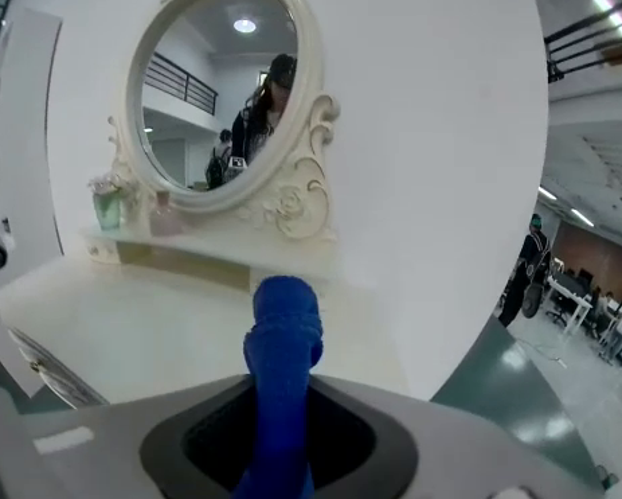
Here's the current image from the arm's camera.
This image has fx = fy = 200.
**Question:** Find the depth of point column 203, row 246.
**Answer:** 38.7 centimetres

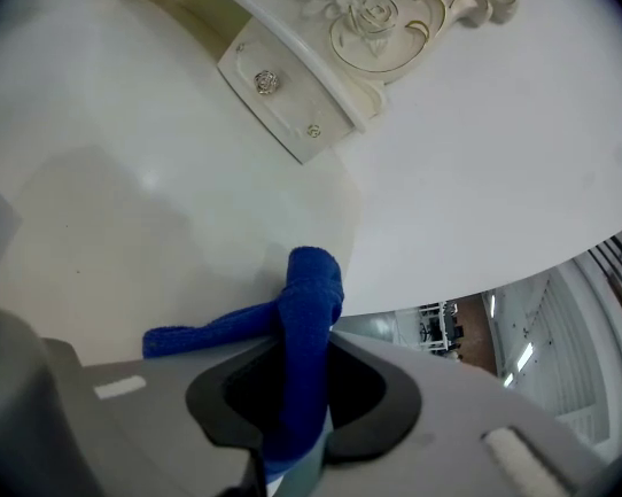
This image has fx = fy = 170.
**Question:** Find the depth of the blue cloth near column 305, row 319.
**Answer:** 9.0 centimetres

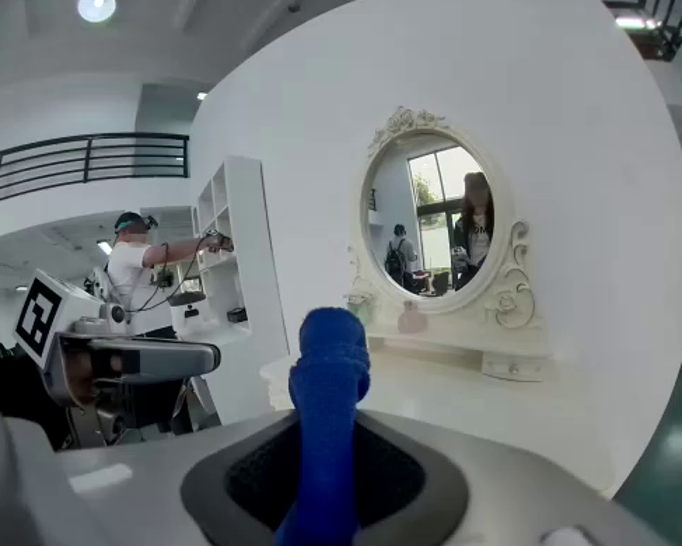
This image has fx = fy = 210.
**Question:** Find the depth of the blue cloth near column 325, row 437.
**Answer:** 6.7 centimetres

